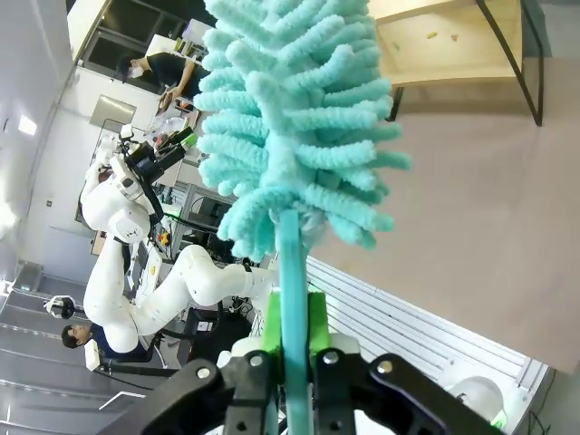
Prompt: Is it pixel 407,151 or pixel 158,274 that's farther from the camera?
Response: Pixel 158,274

Prompt: i need the depth for pixel 17,323
(Unit: m)
Response: About 3.35 m

Prompt: Please tell me the depth of pixel 546,349 as seen from the camera. (Unit: m)
Response: About 0.40 m

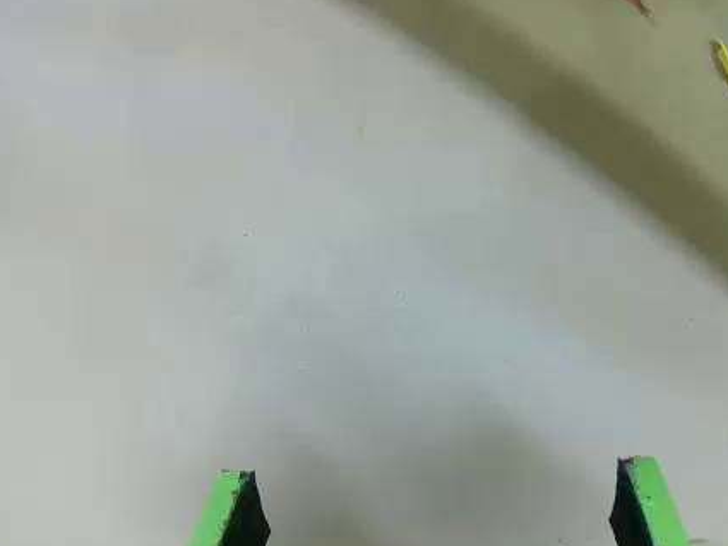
Prompt: i need the depth for the yellow scrap at 725,65
(Unit: m)
Response: About 0.27 m

Prompt: Please tell me the depth of pixel 326,519 as seen from the camera. (Unit: m)
Response: About 0.23 m

